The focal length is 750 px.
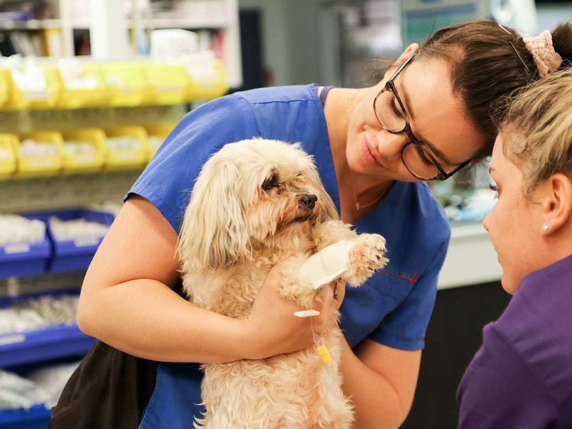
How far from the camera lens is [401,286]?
5.44 feet

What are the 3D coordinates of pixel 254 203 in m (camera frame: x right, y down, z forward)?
(-0.06, -0.02, 1.52)

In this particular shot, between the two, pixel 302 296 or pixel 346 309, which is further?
pixel 346 309

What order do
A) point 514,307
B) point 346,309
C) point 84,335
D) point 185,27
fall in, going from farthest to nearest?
point 185,27, point 84,335, point 346,309, point 514,307

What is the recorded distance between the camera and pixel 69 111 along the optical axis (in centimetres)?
343

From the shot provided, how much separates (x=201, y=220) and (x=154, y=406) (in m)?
0.37

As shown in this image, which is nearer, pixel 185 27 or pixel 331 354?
pixel 331 354

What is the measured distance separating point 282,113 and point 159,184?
330mm

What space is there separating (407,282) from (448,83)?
1.49ft

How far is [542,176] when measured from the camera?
1.10m

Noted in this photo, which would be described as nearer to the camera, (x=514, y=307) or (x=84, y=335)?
(x=514, y=307)

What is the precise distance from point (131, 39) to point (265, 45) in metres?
5.53

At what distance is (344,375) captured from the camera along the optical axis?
1599mm

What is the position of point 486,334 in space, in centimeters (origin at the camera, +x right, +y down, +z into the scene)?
(26, 16, 96)

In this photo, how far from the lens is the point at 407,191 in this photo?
5.69ft

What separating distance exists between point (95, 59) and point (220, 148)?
6.74 feet

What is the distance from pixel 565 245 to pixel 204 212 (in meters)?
0.66

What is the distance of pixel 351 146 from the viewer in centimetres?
157

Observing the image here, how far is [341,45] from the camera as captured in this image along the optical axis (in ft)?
33.8

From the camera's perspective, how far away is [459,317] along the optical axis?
373 centimetres

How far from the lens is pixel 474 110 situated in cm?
150

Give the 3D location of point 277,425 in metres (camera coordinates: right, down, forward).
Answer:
(-0.02, 0.41, 1.45)

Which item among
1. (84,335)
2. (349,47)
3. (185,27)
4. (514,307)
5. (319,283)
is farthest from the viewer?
(349,47)
